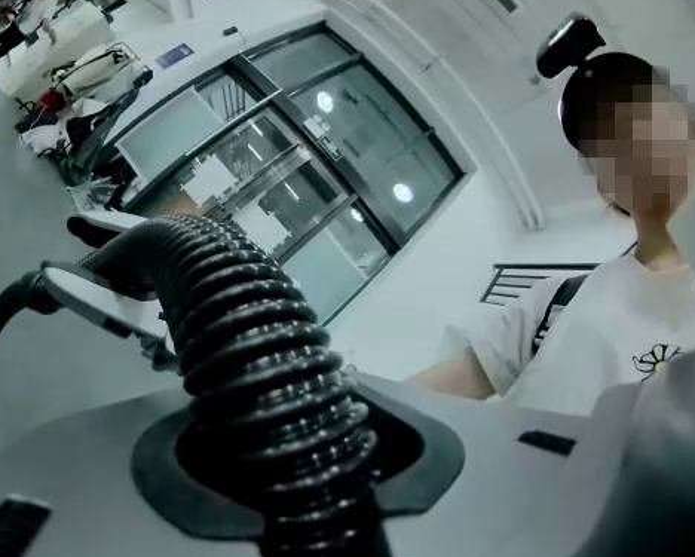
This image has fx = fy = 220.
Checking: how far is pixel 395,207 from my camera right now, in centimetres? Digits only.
328.0
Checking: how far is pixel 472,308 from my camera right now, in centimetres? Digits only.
340.2
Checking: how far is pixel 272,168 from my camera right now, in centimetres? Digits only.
245.7
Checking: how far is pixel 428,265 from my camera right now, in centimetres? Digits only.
305.7
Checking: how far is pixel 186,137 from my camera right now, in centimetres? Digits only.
203.2
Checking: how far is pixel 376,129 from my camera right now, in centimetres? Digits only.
312.4
